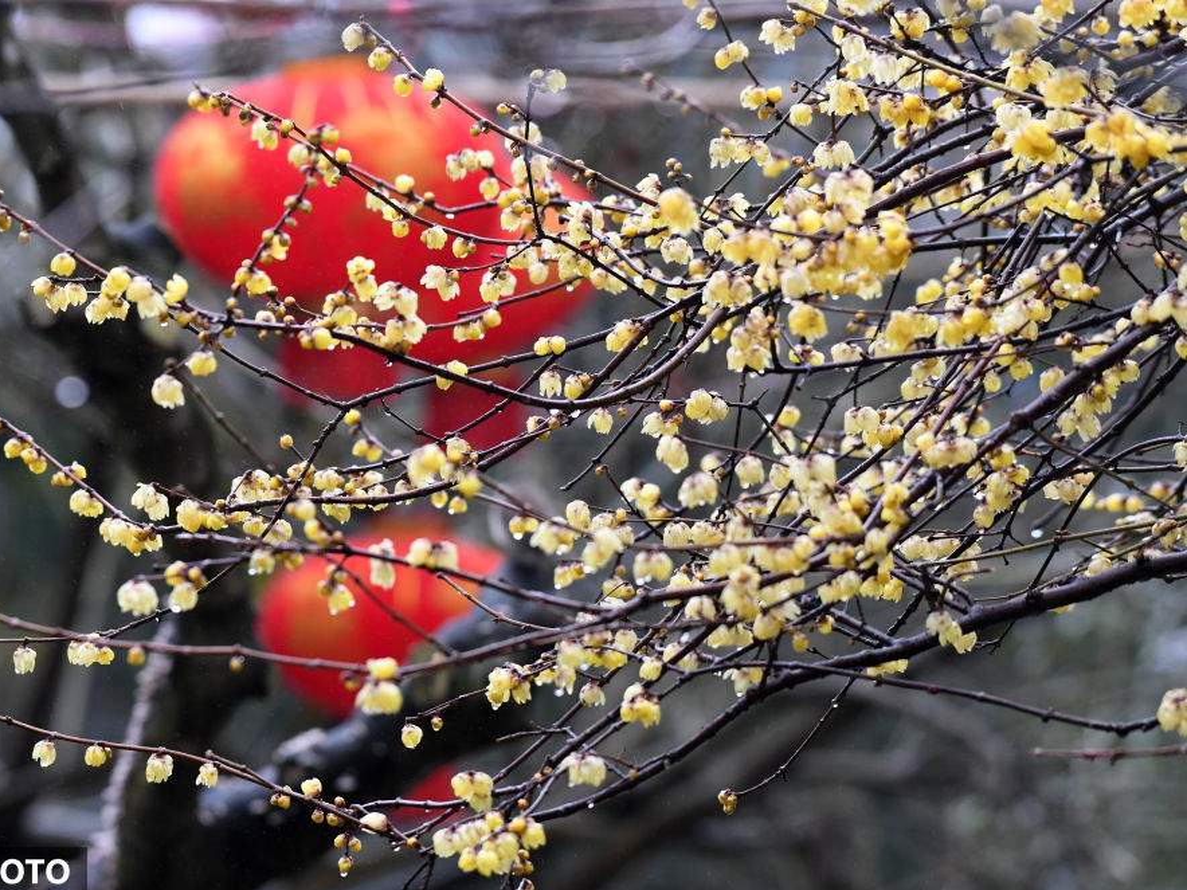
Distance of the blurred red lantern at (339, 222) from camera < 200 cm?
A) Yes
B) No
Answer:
A) Yes
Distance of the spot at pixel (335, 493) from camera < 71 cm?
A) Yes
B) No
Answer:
B) No
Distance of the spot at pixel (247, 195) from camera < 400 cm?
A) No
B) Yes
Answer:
B) Yes
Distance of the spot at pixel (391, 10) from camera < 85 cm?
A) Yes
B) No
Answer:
B) No
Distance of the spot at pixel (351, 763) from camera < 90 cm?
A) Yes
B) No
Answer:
B) No
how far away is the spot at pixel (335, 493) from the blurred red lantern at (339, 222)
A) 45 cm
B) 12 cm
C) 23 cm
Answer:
A) 45 cm
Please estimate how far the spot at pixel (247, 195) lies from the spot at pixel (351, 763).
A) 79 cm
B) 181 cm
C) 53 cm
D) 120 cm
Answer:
C) 53 cm
